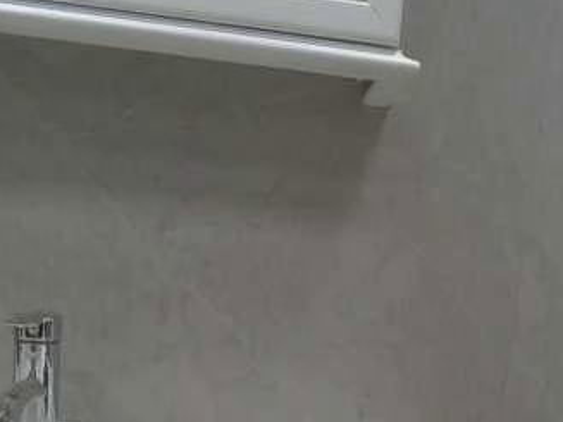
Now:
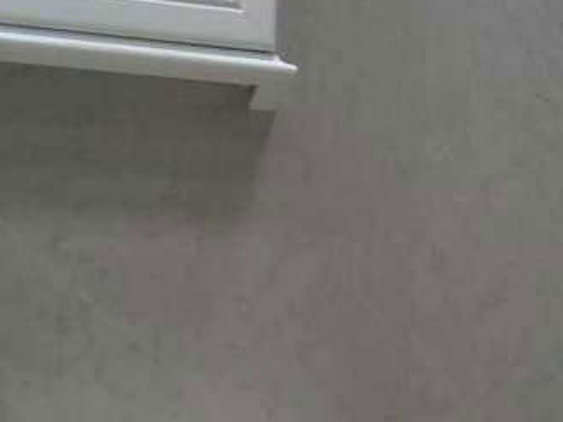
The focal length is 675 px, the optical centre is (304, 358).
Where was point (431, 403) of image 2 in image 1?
[527, 416]
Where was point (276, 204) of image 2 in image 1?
[383, 202]
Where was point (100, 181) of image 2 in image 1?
[210, 171]
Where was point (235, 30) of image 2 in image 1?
[359, 23]
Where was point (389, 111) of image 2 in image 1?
[507, 111]
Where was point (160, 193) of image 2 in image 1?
[268, 186]
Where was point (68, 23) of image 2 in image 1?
[194, 12]
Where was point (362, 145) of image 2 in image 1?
[475, 145]
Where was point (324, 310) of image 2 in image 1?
[424, 313]
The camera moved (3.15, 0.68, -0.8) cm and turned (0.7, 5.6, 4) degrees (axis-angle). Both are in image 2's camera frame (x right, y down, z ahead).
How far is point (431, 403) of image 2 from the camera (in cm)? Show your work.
Match in image 1: (527, 416)
Lens distortion: small
Corrected for the turn = (527, 416) rotated by (-0.7, -5.6, -4) degrees = (460, 410)
Shift in x = 460 - 431 = 29 px
Pixels from centre = 460 - 304 = 156 px
Depth = (focal length * move right - pixels from centre * move ahead) / shift = (675 * 3.15 - 156 * (-0.8)) / 29 = (2126.25 - (-124.8)) / 29 = 2251.05 / 29 = 77.6 cm
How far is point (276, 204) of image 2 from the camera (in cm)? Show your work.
Match in image 1: (383, 202)
Lens distortion: small
Corrected for the turn = (383, 202) rotated by (-0.7, -5.6, -4) degrees = (306, 209)
Shift in x = 306 - 276 = 30 px
Pixels from centre = 306 - 304 = 2 px
Depth = (focal length * move right - pixels from centre * move ahead) / shift = (675 * 3.15 - 2 * (-0.8)) / 30 = (2126.25 - (-1.6)) / 30 = 2127.85 / 30 = 70.9 cm
